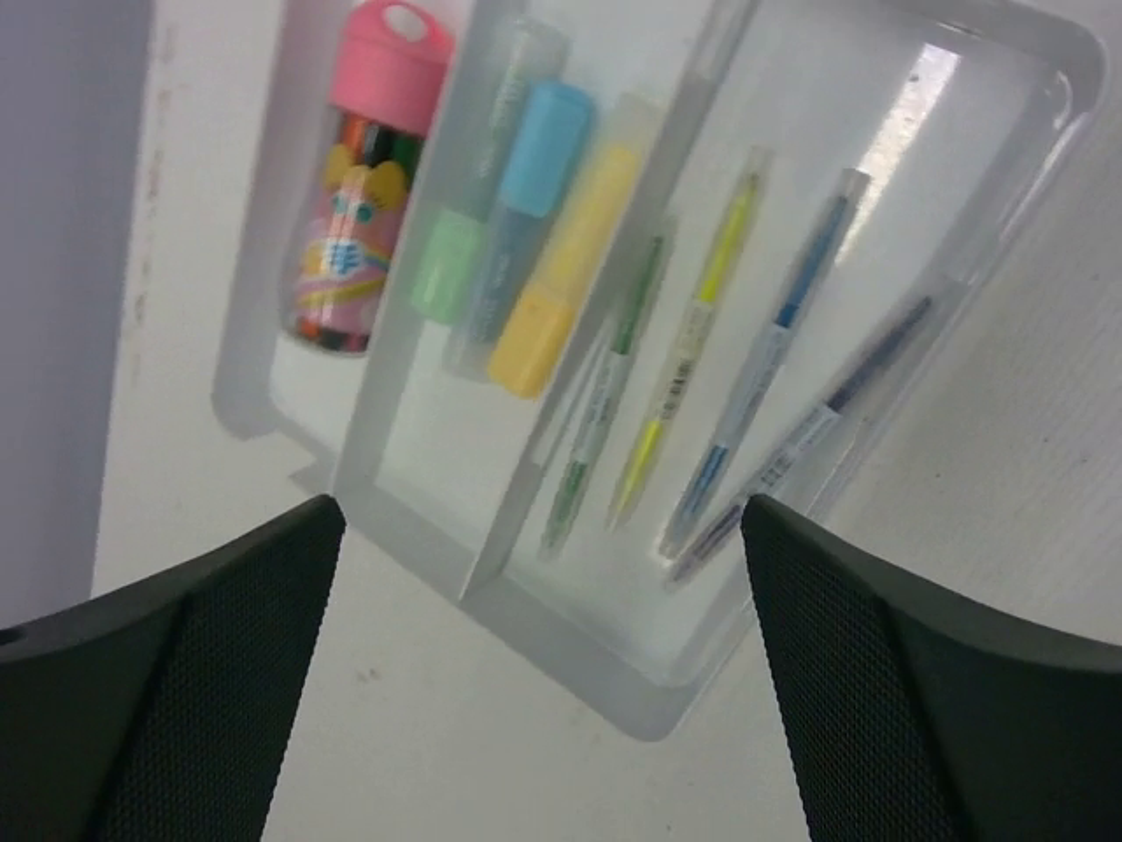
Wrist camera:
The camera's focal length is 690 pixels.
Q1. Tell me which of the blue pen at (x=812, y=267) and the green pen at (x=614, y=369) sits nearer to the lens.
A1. The blue pen, I think.

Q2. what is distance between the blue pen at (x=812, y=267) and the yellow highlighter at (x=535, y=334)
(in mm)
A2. Just about 103 millimeters.

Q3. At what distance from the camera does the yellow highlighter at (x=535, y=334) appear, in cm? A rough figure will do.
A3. Estimated at 26 centimeters.

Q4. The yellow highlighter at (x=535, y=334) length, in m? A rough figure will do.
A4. It's 0.12 meters long.

